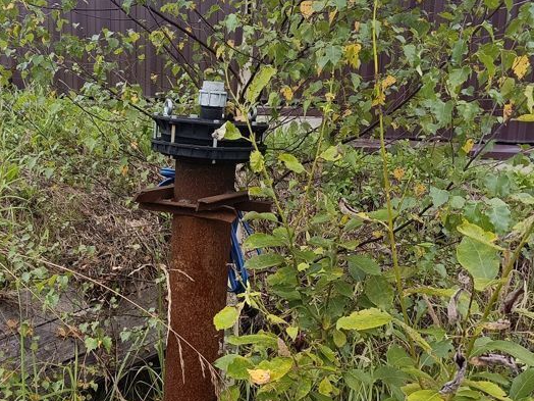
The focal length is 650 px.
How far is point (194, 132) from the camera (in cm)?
143.5
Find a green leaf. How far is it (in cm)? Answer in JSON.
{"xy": [479, 261], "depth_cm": 97.0}
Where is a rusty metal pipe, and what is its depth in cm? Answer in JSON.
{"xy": [196, 303], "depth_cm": 151.9}
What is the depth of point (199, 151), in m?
1.42
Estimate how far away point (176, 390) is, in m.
1.56
